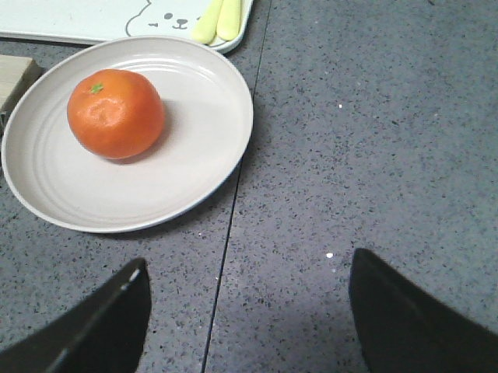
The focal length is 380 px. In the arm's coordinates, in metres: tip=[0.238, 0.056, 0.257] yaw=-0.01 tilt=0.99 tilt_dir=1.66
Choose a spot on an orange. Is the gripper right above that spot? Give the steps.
Orange: at (117, 116)
Where the gripper would land: (292, 362)
Gap right in the image ≈ -0.106 m
Gap up in the image ≈ 0.156 m
Image right, in the arm's axes = (cos(yaw), sin(yaw)) = (cos(-0.01), sin(-0.01)) = (1.000, -0.010)
Image up, in the arm's axes = (-sin(yaw), cos(yaw)) = (0.010, 1.000)
Move = gap right * image right + gap up * image up = -0.106 * (1.000, -0.010) + 0.156 * (0.010, 1.000) = (-0.104, 0.157) m
Target = tip + move = (0.238, 0.056) + (-0.104, 0.157) = (0.134, 0.213) m
Distance to move = sqrt((-0.104)^2 + 0.157^2) = 0.188 m
Lined up (within 0.02 m)? 0.188 >= 0.02, so no
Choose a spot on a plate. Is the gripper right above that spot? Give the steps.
Plate: at (80, 190)
Where the gripper would land: (292, 362)
Gap right in the image ≈ -0.153 m
Gap up in the image ≈ 0.128 m
Image right, in the arm's axes = (cos(yaw), sin(yaw)) = (cos(-0.01), sin(-0.01)) = (1.000, -0.010)
Image up, in the arm's axes = (-sin(yaw), cos(yaw)) = (0.010, 1.000)
Move = gap right * image right + gap up * image up = -0.153 * (1.000, -0.010) + 0.128 * (0.010, 1.000) = (-0.152, 0.130) m
Target = tip + move = (0.238, 0.056) + (-0.152, 0.130) = (0.086, 0.186) m
Distance to move = sqrt((-0.152)^2 + 0.130^2) = 0.200 m
Lined up (within 0.02 m)? 0.200 >= 0.02, so no
